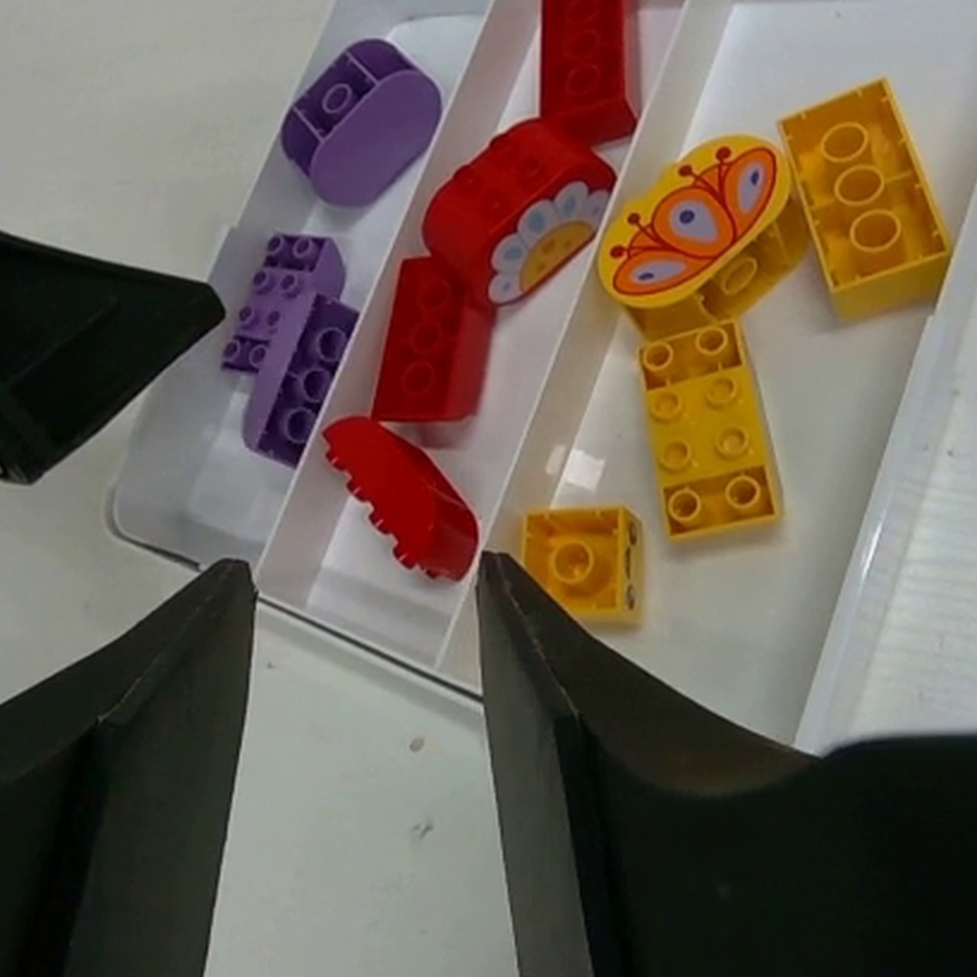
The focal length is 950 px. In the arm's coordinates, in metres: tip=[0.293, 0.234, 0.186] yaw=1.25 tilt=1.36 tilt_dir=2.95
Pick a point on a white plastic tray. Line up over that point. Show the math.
White plastic tray: pixel (772, 15)
Going straight down, the gripper lands at: (671, 724)
Error right in the picture ~ 0.071 m
Error up in the picture ~ 0.230 m
Picture right, in the arm's axes = (cos(yaw), sin(yaw)) = (cos(1.25), sin(1.25)) = (0.315, 0.949)
Picture up, in the arm's axes = (-sin(yaw), cos(yaw)) = (-0.949, 0.315)
Move = error right * picture right + error up * picture up = 0.071 * (0.315, 0.949) + 0.230 * (-0.949, 0.315) = (-0.196, 0.140) m
Goal = tip + move = (0.293, 0.234) + (-0.196, 0.140) = (0.097, 0.374) m
Length of the move = sqrt((-0.196)**2 + 0.140**2) = 0.241 m
Already lined up (within 0.02 m)? 0.241 >= 0.02, so no
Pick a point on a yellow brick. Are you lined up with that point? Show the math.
Yellow brick: pixel (863, 190)
Going straight down, the gripper lands at: (671, 724)
Error right in the picture ~ 0.083 m
Error up in the picture ~ 0.139 m
Picture right, in the arm's axes = (cos(yaw), sin(yaw)) = (cos(1.25), sin(1.25)) = (0.315, 0.949)
Picture up, in the arm's axes = (-sin(yaw), cos(yaw)) = (-0.949, 0.315)
Move = error right * picture right + error up * picture up = 0.083 * (0.315, 0.949) + 0.139 * (-0.949, 0.315) = (-0.106, 0.123) m
Goal = tip + move = (0.293, 0.234) + (-0.106, 0.123) = (0.187, 0.357) m
Length of the move = sqrt((-0.106)**2 + 0.123**2) = 0.162 m
Lined up (within 0.02 m)? 0.162 >= 0.02, so no
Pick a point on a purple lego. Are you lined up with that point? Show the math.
Purple lego: pixel (369, 113)
Going straight down, the gripper lands at: (671, 724)
Error right in the picture ~ -0.072 m
Error up in the picture ~ 0.229 m
Picture right, in the arm's axes = (cos(yaw), sin(yaw)) = (cos(1.25), sin(1.25)) = (0.315, 0.949)
Picture up, in the arm's axes = (-sin(yaw), cos(yaw)) = (-0.949, 0.315)
Move = error right * picture right + error up * picture up = -0.072 * (0.315, 0.949) + 0.229 * (-0.949, 0.315) = (-0.240, 0.004) m
Goal = tip + move = (0.293, 0.234) + (-0.240, 0.004) = (0.053, 0.238) m
Length of the move = sqrt((-0.240)**2 + 0.004**2) = 0.240 m
Lined up (within 0.02 m)? 0.240 >= 0.02, so no
